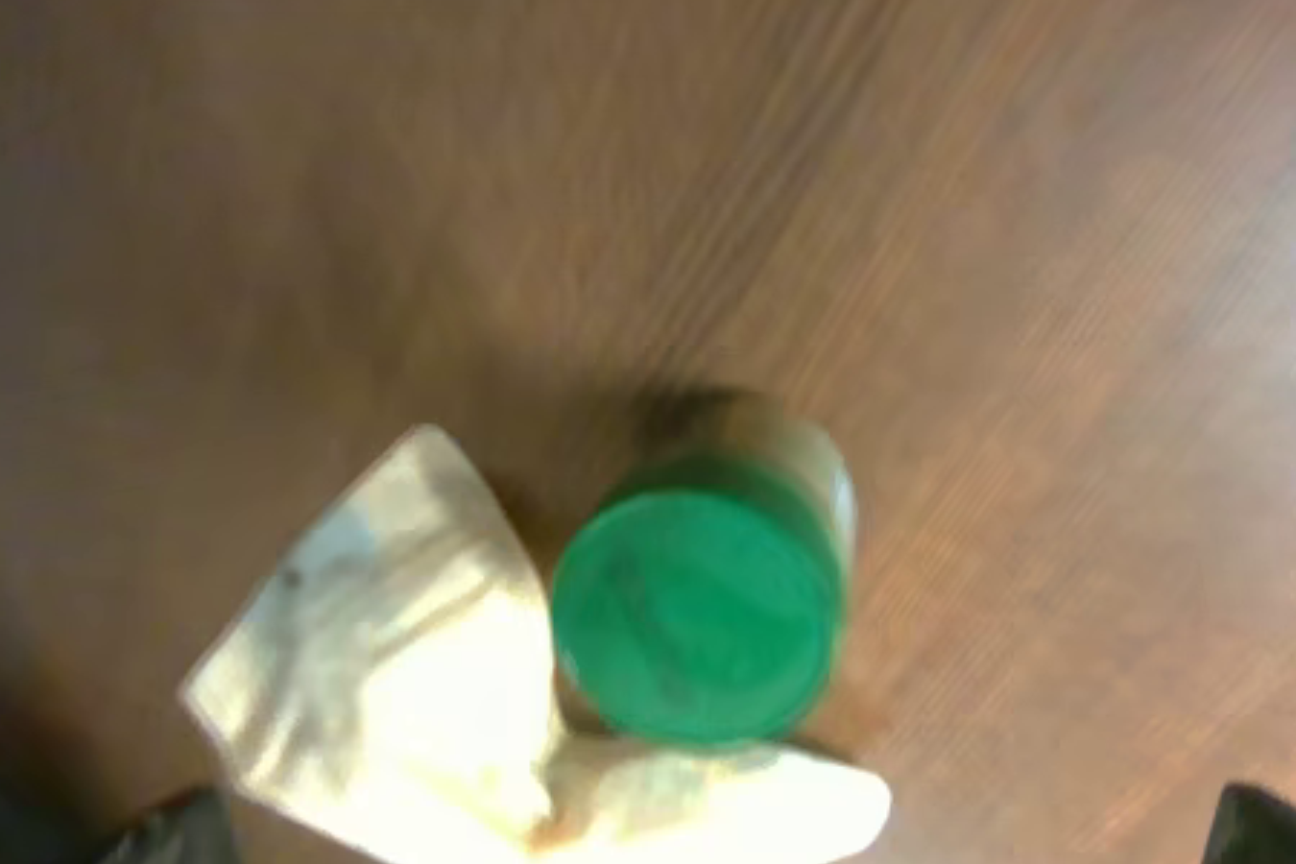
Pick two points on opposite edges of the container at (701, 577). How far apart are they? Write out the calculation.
True span ≈ 6.1 cm
Edge pixels: (567, 548), (844, 589)
Span in the image = √((844 − 567)² + (589 − 548)²) = 280 px
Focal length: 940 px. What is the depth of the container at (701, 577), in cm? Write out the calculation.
Distance = focal length × true span ÷ span in the image = 940 × 6.1 ÷ 280 = 20.5 cm
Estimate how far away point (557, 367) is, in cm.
28.1
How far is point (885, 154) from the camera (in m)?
0.24
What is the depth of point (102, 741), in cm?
36.7
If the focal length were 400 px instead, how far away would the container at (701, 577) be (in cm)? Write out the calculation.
Distance = focal length × true span ÷ span in the image = 400 × 6.1 ÷ 280 = 8.7 cm
